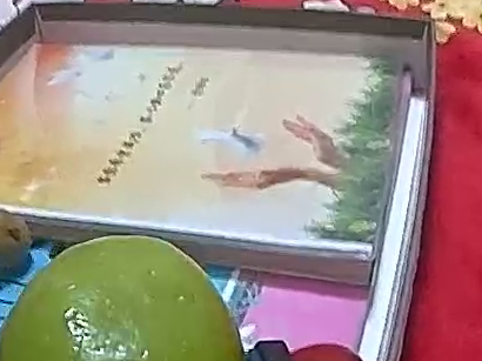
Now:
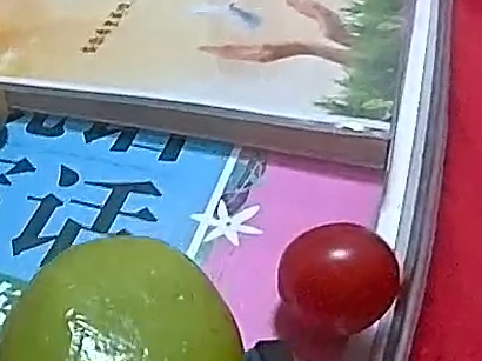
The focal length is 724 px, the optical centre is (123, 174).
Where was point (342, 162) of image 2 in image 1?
[330, 281]
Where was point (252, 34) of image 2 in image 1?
[252, 161]
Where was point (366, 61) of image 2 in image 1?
[355, 183]
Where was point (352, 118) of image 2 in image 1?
[339, 241]
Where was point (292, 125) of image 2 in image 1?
[285, 250]
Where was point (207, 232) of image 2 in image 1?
hidden
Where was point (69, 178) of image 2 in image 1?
hidden
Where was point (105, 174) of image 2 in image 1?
hidden
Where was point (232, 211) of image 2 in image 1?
hidden
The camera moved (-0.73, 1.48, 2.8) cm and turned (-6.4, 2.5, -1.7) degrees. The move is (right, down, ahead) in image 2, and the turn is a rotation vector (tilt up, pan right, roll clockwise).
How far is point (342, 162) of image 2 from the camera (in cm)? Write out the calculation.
In image 1: (330, 281)
Lens distortion: too large to triangulate
Depth by eye ≈ 21.7 cm
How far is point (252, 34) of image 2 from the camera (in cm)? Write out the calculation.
In image 1: (252, 161)
Lens distortion: small
Corrected for the turn = (252, 161) rotated by (6.4, -2.5, 1.7) degrees = (222, 83)
Parallax in y = 83 − 34 = 49 px
Pixels from centre = 83 − 174 = -91 px
Depth = (focal length × move down − pixels from centre × move ahead) / parallax = (724 × 1.48 − (-91) × 2.8) / 49 = (1071.52 − (-254.8)) / 49 = 1326.32 / 49 = 27.1 cm
